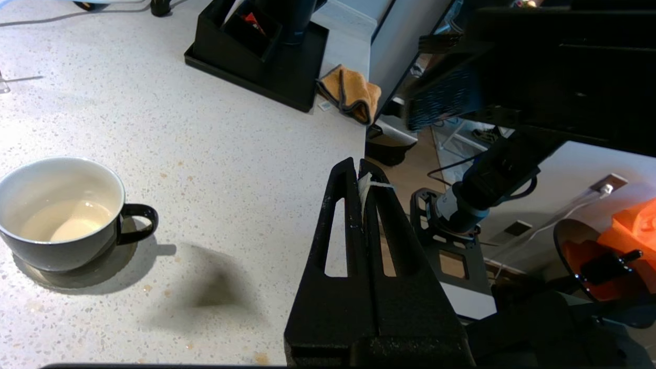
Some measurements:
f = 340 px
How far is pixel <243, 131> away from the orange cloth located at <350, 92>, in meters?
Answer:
0.251 m
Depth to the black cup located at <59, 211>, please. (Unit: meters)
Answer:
0.311 m
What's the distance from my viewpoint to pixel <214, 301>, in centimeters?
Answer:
37.7 cm
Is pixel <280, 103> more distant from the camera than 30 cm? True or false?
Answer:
True
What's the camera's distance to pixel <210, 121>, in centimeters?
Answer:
53.6 cm
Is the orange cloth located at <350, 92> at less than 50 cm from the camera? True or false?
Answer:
False
